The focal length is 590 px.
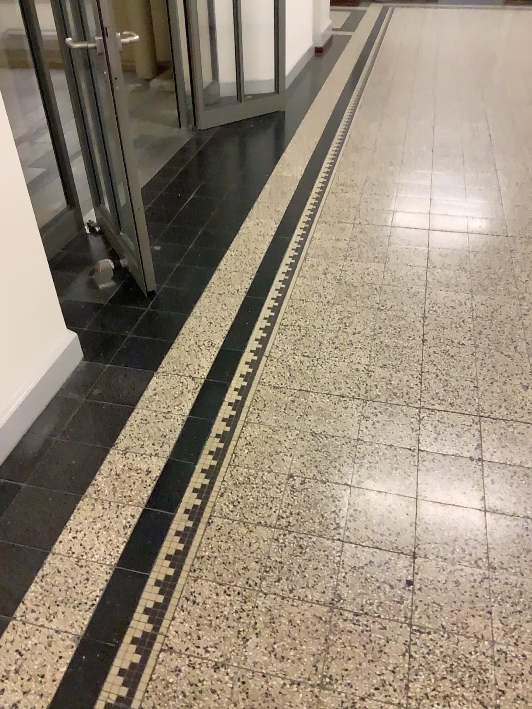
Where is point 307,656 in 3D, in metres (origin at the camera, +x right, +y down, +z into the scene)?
(0.11, 0.76, 1.45)

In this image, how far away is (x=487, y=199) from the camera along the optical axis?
347cm

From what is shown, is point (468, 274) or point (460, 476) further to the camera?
point (468, 274)

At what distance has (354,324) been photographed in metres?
2.52

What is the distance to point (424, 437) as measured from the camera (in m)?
2.01

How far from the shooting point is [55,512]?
178cm

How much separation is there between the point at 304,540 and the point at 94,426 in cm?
85

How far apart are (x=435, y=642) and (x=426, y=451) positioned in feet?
2.09

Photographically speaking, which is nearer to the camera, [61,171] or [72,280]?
[72,280]

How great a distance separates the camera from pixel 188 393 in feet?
7.21

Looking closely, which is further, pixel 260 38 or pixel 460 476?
pixel 260 38

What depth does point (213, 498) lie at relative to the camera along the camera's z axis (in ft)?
6.00

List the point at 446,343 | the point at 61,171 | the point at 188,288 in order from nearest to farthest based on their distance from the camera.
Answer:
the point at 446,343 → the point at 188,288 → the point at 61,171

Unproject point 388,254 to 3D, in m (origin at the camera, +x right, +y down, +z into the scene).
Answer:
(0.62, -0.47, 2.98)

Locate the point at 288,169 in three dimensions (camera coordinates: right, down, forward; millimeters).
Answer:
(154, -1175, 3881)

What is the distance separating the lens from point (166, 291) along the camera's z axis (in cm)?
275

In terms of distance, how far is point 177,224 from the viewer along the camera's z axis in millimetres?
3260

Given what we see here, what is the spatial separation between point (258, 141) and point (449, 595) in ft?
11.7

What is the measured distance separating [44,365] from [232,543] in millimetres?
947

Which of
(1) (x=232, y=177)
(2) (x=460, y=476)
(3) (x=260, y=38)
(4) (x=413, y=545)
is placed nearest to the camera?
(4) (x=413, y=545)

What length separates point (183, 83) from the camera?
4281 millimetres

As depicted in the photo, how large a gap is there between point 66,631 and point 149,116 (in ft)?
13.9

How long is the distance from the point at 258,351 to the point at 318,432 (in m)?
0.50
